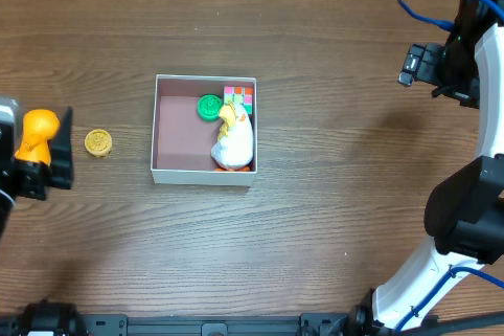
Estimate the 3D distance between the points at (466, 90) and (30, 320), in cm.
72.4
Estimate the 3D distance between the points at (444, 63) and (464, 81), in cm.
4.1
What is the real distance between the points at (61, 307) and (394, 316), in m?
0.475
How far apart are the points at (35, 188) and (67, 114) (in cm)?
8.7
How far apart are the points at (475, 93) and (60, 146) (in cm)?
60.5
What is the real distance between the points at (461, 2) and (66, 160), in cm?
57.3
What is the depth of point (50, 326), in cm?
66.8
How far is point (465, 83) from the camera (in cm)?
71.3
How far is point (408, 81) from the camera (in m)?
0.764
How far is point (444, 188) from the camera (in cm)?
53.8
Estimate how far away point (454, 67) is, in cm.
67.9
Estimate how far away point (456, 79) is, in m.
0.699
